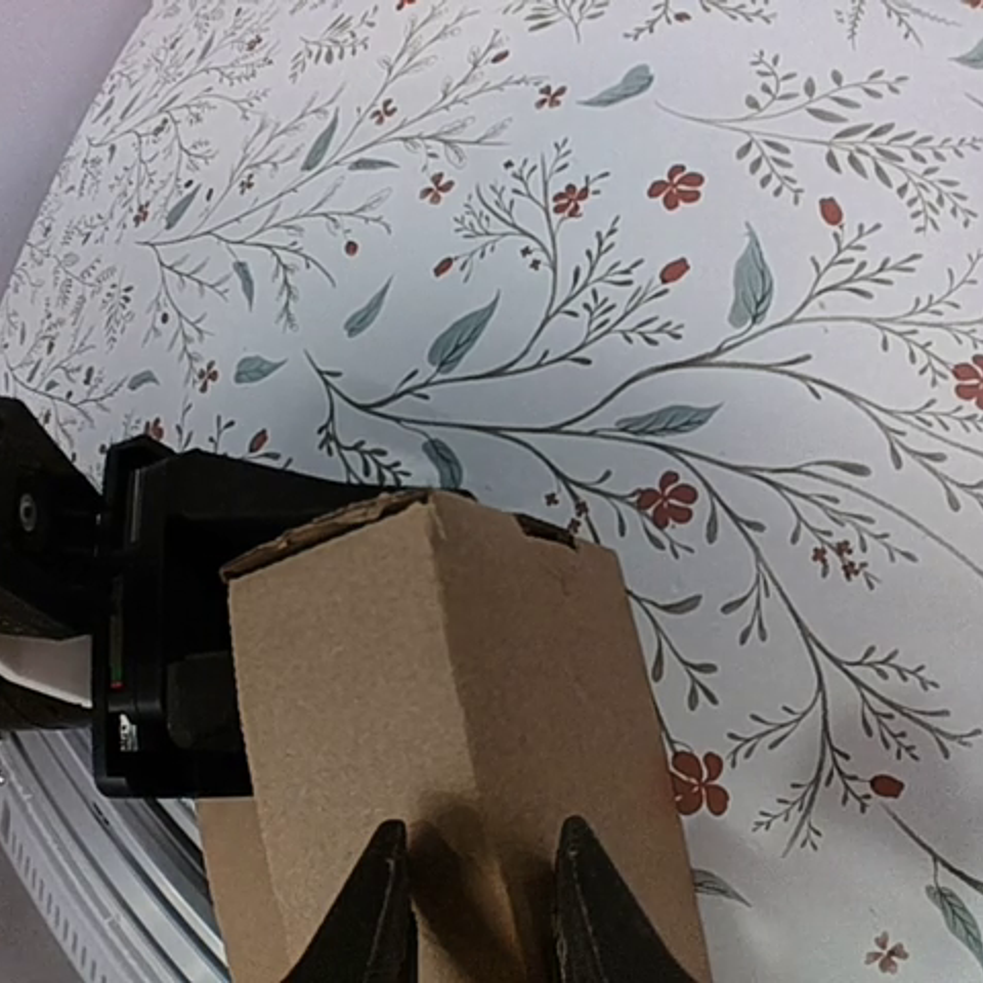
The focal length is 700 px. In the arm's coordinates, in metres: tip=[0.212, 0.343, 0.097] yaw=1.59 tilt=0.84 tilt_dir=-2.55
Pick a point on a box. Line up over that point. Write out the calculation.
Box: pixel (439, 654)
Where the gripper would land: (479, 847)
Error right in the image: about -0.003 m
Error up in the image: about 0.029 m
Image right, in the arm's axes = (cos(yaw), sin(yaw)) = (cos(1.59), sin(1.59)) = (-0.019, 1.000)
Image up, in the arm's axes = (-sin(yaw), cos(yaw)) = (-1.000, -0.019)
Move = error right * image right + error up * image up = -0.003 * (-0.019, 1.000) + 0.029 * (-1.000, -0.019) = (-0.029, -0.004) m
Goal = tip + move = (0.212, 0.343) + (-0.029, -0.004) = (0.183, 0.339) m
Length of the move = sqrt((-0.029)^2 + (-0.004)^2) = 0.029 m
Lined up before the move (within 0.02 m)? 0.029 >= 0.02, so no
